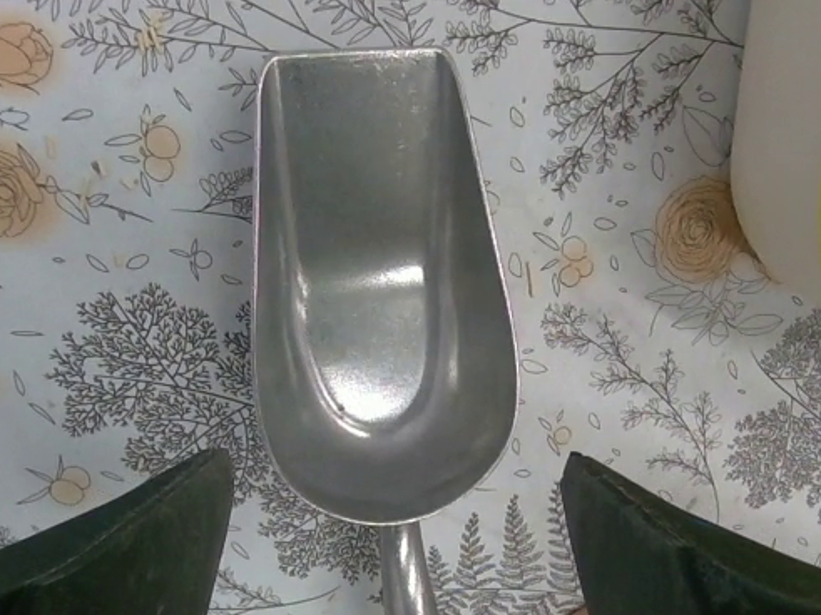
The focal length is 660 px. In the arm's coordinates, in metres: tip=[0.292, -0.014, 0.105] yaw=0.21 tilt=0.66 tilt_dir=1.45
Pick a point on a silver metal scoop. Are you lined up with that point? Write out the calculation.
Silver metal scoop: pixel (385, 351)
Going straight down, the gripper lands at: (341, 382)
Offset right in the image: about 0.016 m
Offset up in the image: about 0.010 m
Image right, in the arm's axes = (cos(yaw), sin(yaw)) = (cos(0.21), sin(0.21)) = (0.978, 0.208)
Image up, in the arm's axes = (-sin(yaw), cos(yaw)) = (-0.208, 0.978)
Move = offset right * image right + offset up * image up = 0.016 * (0.978, 0.208) + 0.010 * (-0.208, 0.978) = (0.014, 0.013) m
Target = tip + move = (0.292, -0.014) + (0.014, 0.013) = (0.306, -0.001) m
Length of the move = sqrt(0.014^2 + 0.013^2) = 0.019 m
Lined up (within 0.02 m)? 0.019 < 0.02, so yes
